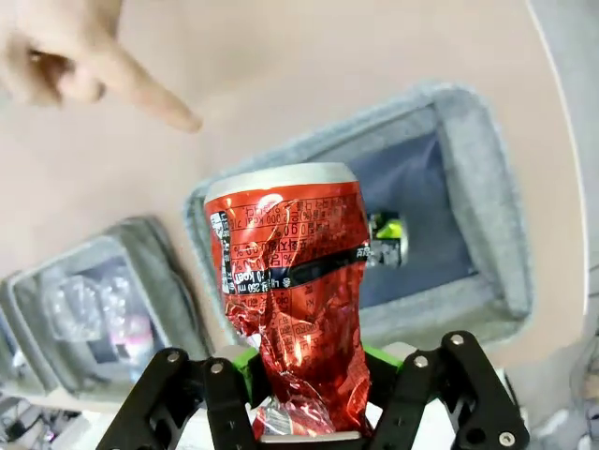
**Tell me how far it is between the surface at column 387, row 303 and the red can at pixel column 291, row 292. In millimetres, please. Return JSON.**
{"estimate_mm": 281}

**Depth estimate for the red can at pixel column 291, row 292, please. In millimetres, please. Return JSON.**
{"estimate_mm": 99}

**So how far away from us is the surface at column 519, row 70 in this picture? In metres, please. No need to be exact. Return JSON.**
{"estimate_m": 0.27}

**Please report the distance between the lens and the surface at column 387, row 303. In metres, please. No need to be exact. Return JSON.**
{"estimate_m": 0.36}

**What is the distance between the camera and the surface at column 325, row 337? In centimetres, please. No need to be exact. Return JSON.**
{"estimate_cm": 10}

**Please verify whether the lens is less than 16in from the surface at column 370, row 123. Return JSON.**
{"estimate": true}

